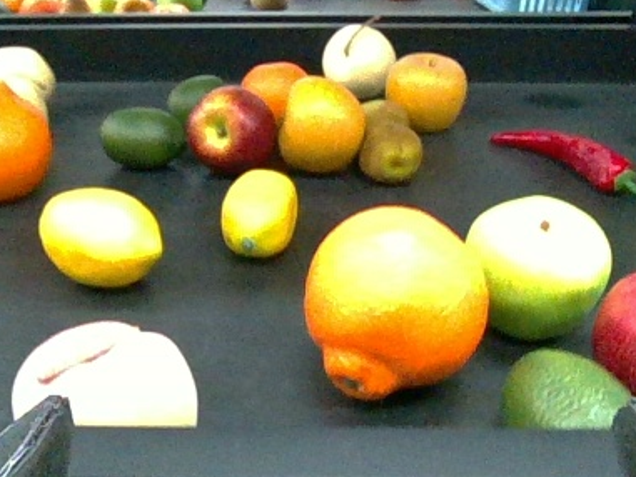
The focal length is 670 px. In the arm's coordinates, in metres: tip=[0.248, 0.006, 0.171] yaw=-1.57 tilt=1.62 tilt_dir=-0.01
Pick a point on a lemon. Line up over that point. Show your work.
Lemon: pixel (100, 235)
Spot straight below the gripper: below the image
Offset right in the image ≈ -0.127 m
Offset up in the image ≈ 0.309 m
Image right, in the arm's axes = (cos(yaw), sin(yaw)) = (cos(-1.57), sin(-1.57)) = (0.001, -1.000)
Image up, in the arm's axes = (-sin(yaw), cos(yaw)) = (1.000, 0.001)
Move = offset right * image right + offset up * image up = -0.127 * (0.001, -1.000) + 0.309 * (1.000, 0.001) = (0.309, 0.127) m
Goal = tip + move = (0.248, 0.006) + (0.309, 0.127) = (0.557, 0.133) m
Distance to move = sqrt(0.309^2 + 0.127^2) = 0.334 m
Lined up to begin with (within 0.02 m)? 0.334 >= 0.02, so no
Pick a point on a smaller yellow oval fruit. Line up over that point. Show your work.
Smaller yellow oval fruit: pixel (261, 212)
Spot straight below the gripper: below the image
Offset right in the image ≈ -0.027 m
Offset up in the image ≈ 0.358 m
Image right, in the arm's axes = (cos(yaw), sin(yaw)) = (cos(-1.57), sin(-1.57)) = (0.001, -1.000)
Image up, in the arm's axes = (-sin(yaw), cos(yaw)) = (1.000, 0.001)
Move = offset right * image right + offset up * image up = -0.027 * (0.001, -1.000) + 0.358 * (1.000, 0.001) = (0.358, 0.027) m
Goal = tip + move = (0.248, 0.006) + (0.358, 0.027) = (0.606, 0.033) m
Distance to move = sqrt(0.358^2 + 0.027^2) = 0.359 m
Lined up to begin with (within 0.02 m)? 0.359 >= 0.02, so no
